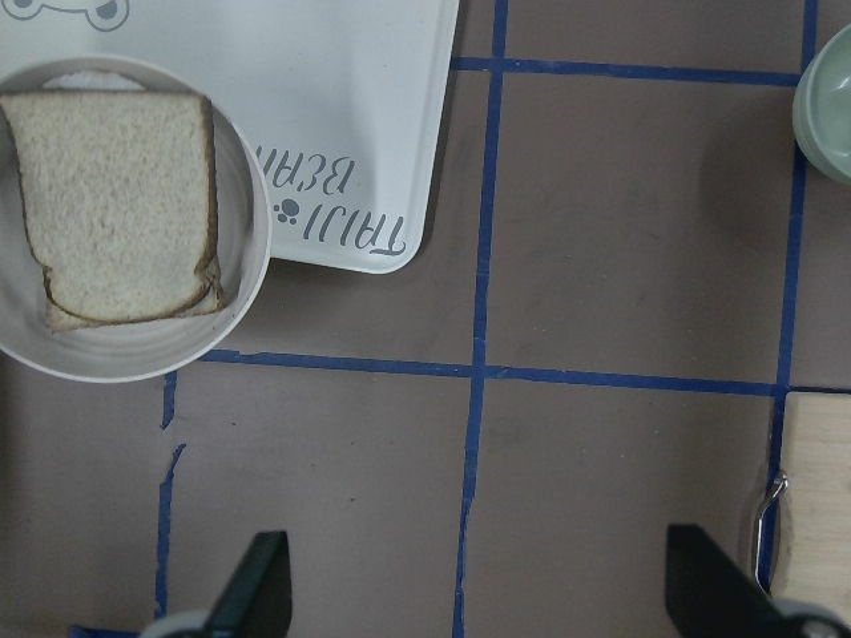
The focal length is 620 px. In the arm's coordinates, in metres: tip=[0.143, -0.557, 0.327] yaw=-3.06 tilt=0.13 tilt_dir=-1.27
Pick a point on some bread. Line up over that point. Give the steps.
Bread: at (116, 165)
Where the gripper would land: (457, 399)
Error right in the image ≈ -0.203 m
Error up in the image ≈ 0.157 m
Image right, in the arm's axes = (cos(yaw), sin(yaw)) = (cos(-3.06), sin(-3.06)) = (-0.997, -0.082)
Image up, in the arm's axes = (-sin(yaw), cos(yaw)) = (0.082, -0.997)
Move = error right × image right + error up × image up = -0.203 × (-0.997, -0.082) + 0.157 × (0.082, -0.997) = (0.215, -0.140) m
Target = tip + move = (0.143, -0.557) + (0.215, -0.140) = (0.358, -0.697) m
Length of the move = √(0.215² + (-0.140)²) = 0.257 m
Lined up to begin with (within 0.02 m)? 0.257 ≥ 0.02, so no
